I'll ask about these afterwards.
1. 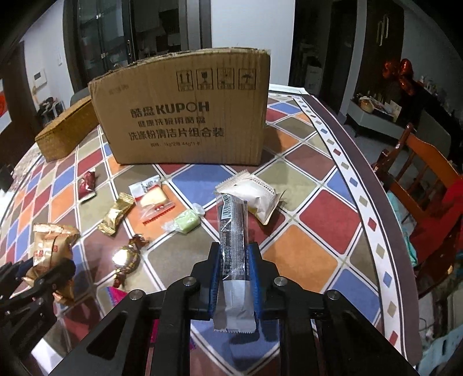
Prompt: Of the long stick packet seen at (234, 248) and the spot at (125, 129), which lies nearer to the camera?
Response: the long stick packet seen at (234, 248)

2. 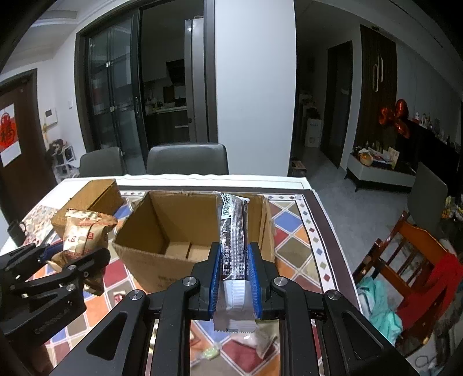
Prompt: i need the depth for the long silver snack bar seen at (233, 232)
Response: approx. 0.119 m

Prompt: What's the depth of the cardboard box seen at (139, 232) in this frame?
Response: approx. 0.291 m

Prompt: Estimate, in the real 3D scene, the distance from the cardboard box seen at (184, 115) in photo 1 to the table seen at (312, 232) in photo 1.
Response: approx. 0.192 m

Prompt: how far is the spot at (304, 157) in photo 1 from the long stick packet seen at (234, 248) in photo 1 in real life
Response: approx. 0.211 m

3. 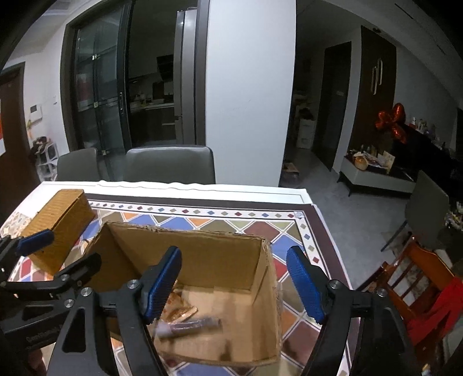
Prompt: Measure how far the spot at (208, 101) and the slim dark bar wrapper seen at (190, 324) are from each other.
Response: approx. 1.224 m

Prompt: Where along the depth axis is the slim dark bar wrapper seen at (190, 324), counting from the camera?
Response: approx. 0.225 m

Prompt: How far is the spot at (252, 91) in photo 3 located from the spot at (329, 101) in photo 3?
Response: approx. 2.193 m

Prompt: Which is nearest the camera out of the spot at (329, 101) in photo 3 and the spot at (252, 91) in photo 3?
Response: the spot at (252, 91) in photo 3

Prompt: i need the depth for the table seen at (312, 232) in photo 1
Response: approx. 0.177 m

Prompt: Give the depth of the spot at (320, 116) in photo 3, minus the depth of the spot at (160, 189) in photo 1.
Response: 2.500 m

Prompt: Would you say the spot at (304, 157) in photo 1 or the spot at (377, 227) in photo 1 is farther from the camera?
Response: the spot at (304, 157) in photo 1

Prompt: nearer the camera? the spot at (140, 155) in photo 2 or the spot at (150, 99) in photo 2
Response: the spot at (140, 155) in photo 2

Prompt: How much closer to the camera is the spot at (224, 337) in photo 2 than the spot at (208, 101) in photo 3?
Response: 0.851 m

